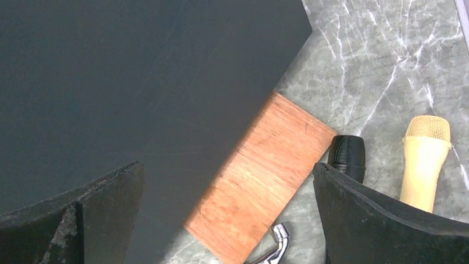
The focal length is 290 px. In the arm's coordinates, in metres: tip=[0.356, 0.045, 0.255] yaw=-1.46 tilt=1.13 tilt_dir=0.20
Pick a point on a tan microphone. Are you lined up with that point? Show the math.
Tan microphone: at (426, 139)
Going straight down, the gripper lands at: (267, 190)
Error right in the picture ~ 0.184 m
Error up in the picture ~ 0.053 m
Picture right, in the arm's axes = (cos(yaw), sin(yaw)) = (cos(-1.46), sin(-1.46)) = (0.111, -0.994)
Picture up, in the arm's axes = (-sin(yaw), cos(yaw)) = (0.994, 0.111)
Move = error right * picture right + error up * picture up = 0.184 * (0.111, -0.994) + 0.053 * (0.994, 0.111) = (0.073, -0.177) m
Goal = tip + move = (0.356, 0.045) + (0.073, -0.177) = (0.429, -0.132) m
Length of the move = sqrt(0.073**2 + (-0.177)**2) = 0.191 m
Lined up (within 0.02 m)? 0.191 >= 0.02, so no
